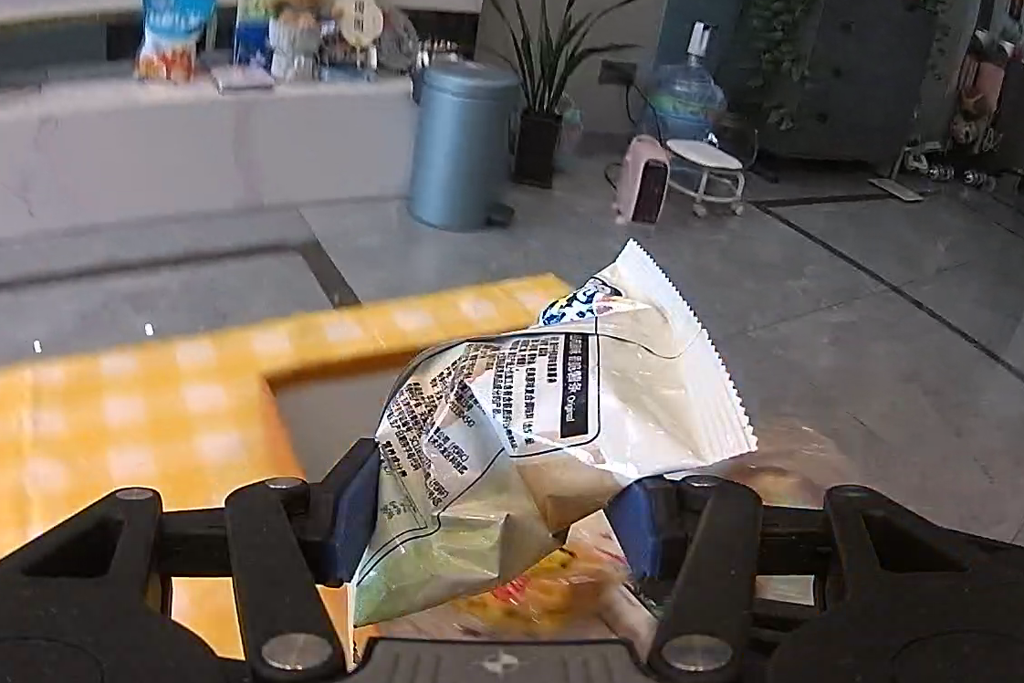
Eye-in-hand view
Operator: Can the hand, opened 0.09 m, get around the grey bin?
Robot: No
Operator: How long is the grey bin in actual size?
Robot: 0.41 m
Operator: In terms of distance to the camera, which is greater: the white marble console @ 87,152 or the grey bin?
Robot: The grey bin
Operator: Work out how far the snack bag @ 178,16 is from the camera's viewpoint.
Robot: 1.42 m
